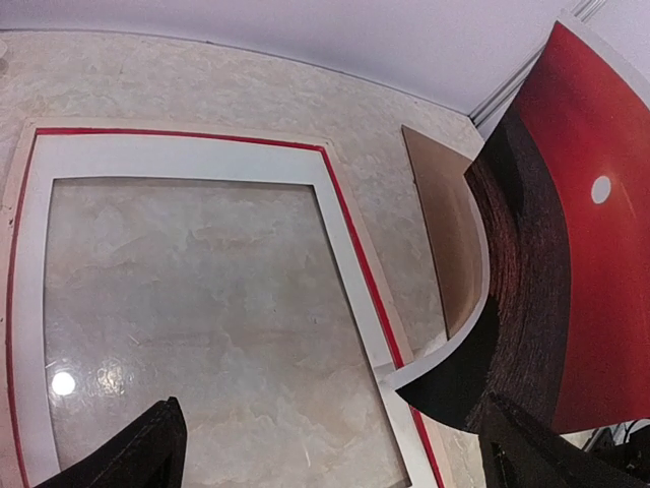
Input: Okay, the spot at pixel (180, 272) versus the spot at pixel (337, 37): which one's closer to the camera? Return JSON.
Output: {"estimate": "spot at pixel (180, 272)"}
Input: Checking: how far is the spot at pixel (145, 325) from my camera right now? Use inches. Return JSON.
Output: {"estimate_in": 9.1}
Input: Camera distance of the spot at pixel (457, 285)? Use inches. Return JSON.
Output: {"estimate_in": 16.5}
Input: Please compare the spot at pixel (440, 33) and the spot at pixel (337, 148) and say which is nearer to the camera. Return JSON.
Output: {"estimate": "spot at pixel (337, 148)"}
